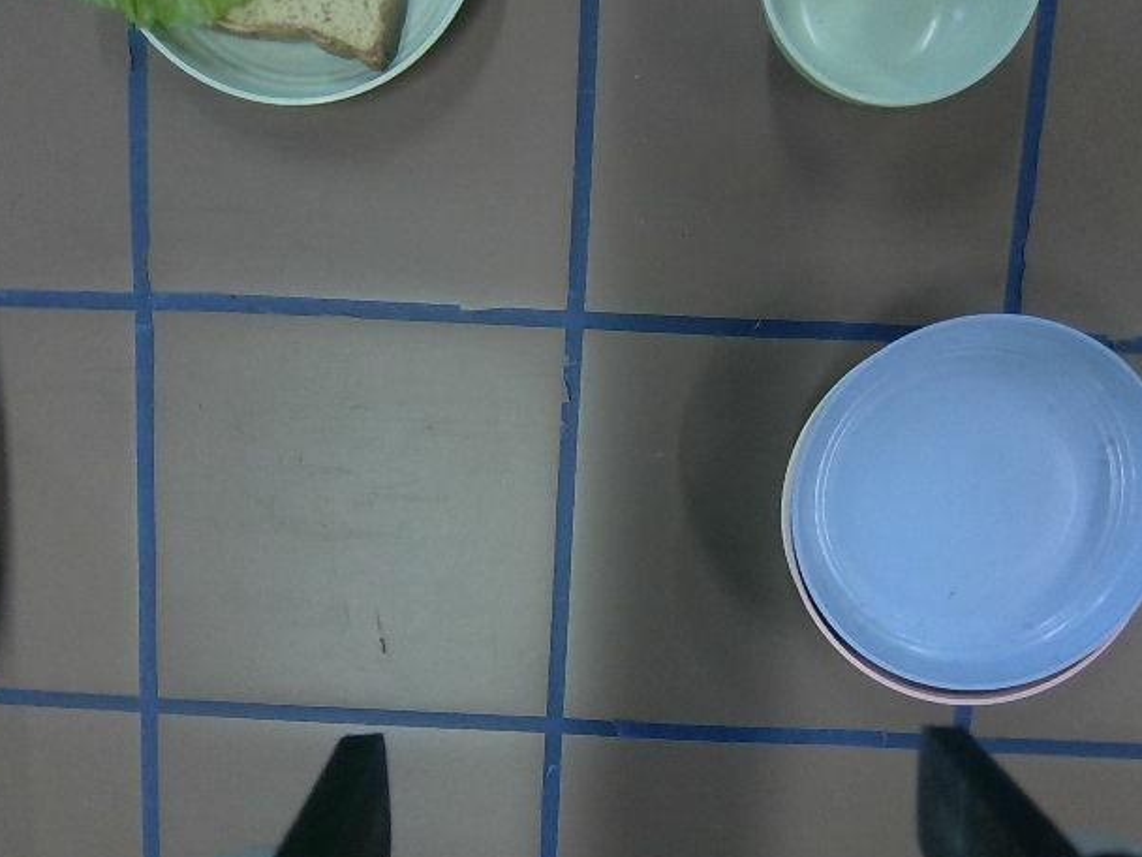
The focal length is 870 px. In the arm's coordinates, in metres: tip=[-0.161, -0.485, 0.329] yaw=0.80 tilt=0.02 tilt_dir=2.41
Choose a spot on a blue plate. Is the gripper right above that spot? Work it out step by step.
Blue plate: pixel (985, 472)
Where the gripper would land: (606, 483)
Offset right in the picture ≈ 0.212 m
Offset up in the picture ≈ 0.004 m
Picture right, in the arm's axes = (cos(yaw), sin(yaw)) = (cos(0.80), sin(0.80)) = (0.697, 0.717)
Picture up, in the arm's axes = (-sin(yaw), cos(yaw)) = (-0.717, 0.697)
Move = offset right * picture right + offset up * picture up = 0.212 * (0.697, 0.717) + 0.004 * (-0.717, 0.697) = (0.145, 0.155) m
Goal = tip + move = (-0.161, -0.485) + (0.145, 0.155) = (-0.016, -0.330) m
Length of the move = sqrt(0.145^2 + 0.155^2) = 0.212 m
Lined up (within 0.02 m)? 0.212 >= 0.02, so no
